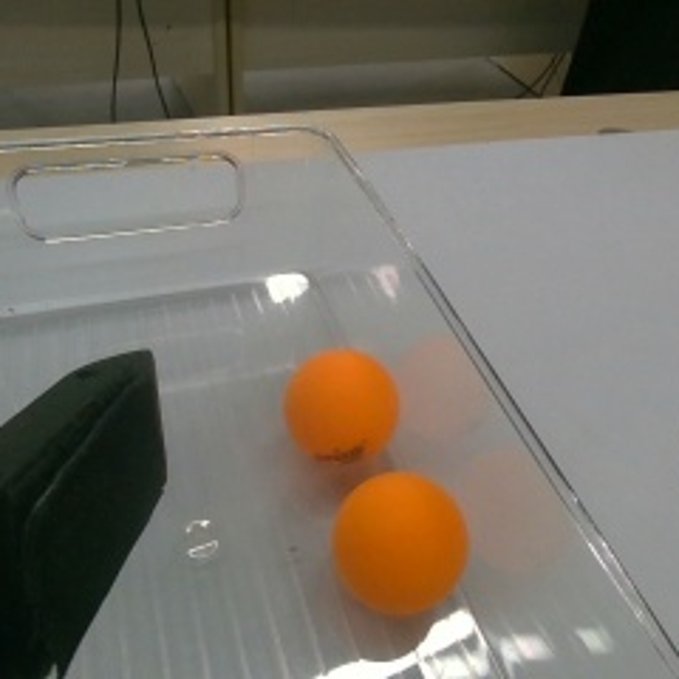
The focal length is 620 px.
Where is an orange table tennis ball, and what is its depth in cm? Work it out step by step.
Location: (400, 533)
Opposite edges: (401, 473), (401, 615)
Apparent span = 615 - 473 = 142 px
Real span ~ 3.9 cm
Distance from the camera = focal length * real span / apparent span = 620 * 3.9 / 142 = 17.0 cm
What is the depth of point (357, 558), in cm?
17.5
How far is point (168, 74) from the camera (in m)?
1.357
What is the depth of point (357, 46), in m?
1.478
